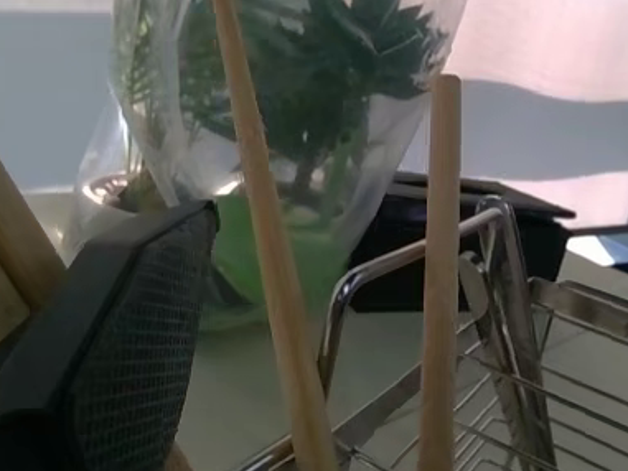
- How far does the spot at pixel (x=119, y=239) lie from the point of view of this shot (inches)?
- 3.3 inches
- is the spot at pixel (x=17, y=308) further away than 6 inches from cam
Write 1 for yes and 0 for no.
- 0
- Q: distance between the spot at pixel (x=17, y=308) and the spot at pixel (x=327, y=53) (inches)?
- 10.9 inches
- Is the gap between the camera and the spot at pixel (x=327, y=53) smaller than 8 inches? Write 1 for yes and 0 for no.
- 0
